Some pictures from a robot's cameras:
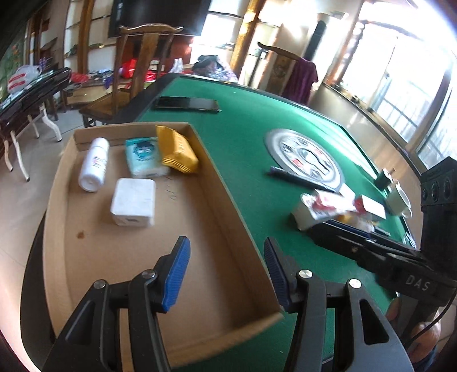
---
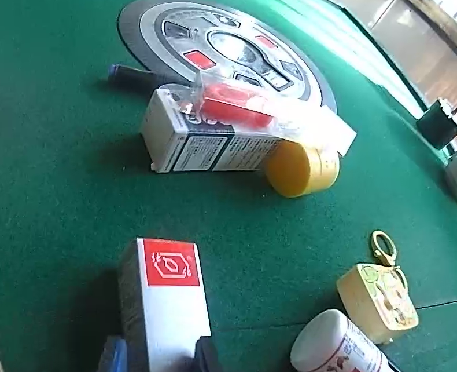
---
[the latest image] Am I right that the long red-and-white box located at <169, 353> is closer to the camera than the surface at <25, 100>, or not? Yes
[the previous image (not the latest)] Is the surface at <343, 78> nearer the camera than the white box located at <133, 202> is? No
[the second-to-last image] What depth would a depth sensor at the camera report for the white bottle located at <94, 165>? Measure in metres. Estimated at 0.162 metres.
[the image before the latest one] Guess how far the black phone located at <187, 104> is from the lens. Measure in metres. 0.386 metres, roughly.
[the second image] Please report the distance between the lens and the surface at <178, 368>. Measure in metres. Somewhere near 0.110 metres.
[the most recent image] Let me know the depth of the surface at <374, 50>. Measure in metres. I'd estimate 0.623 metres.
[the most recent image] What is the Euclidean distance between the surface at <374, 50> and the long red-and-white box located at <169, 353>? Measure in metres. About 0.682 metres apart.
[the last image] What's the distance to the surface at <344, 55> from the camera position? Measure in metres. I'd say 0.494 metres.
